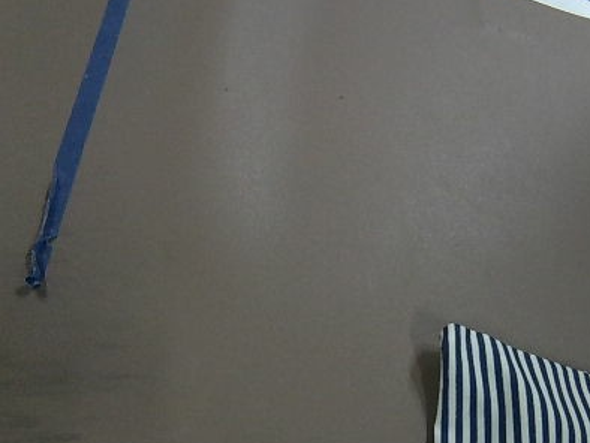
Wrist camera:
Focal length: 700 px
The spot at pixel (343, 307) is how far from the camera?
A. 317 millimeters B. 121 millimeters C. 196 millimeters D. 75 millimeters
A
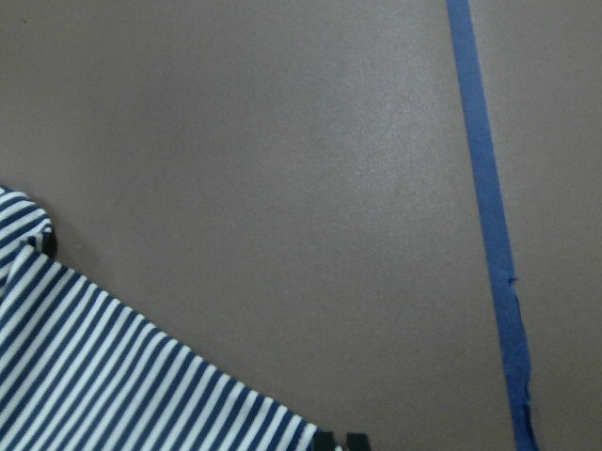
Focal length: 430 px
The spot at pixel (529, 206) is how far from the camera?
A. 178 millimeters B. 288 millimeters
A
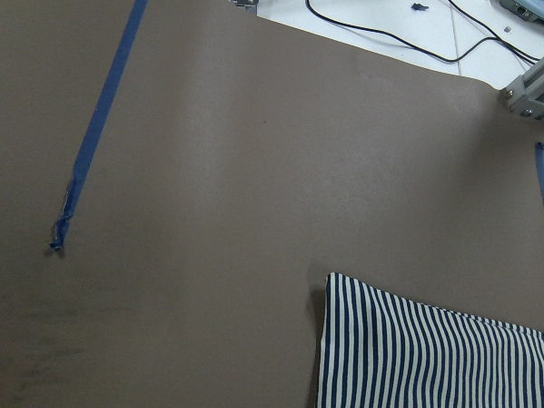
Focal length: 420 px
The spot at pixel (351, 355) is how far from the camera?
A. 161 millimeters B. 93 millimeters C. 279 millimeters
C
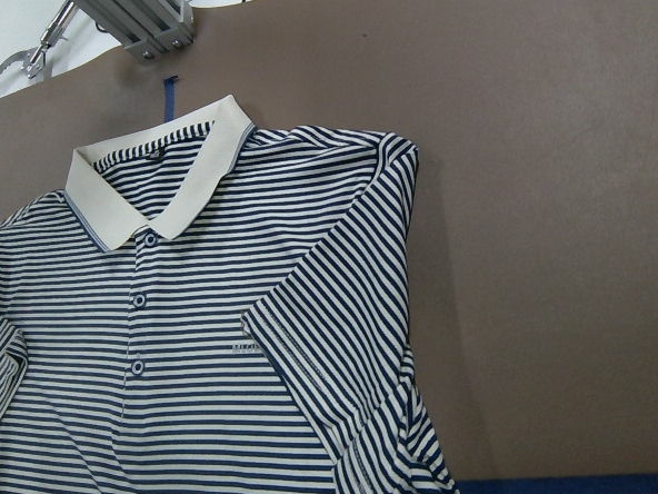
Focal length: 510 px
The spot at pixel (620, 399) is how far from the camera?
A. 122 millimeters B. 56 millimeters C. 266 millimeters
C
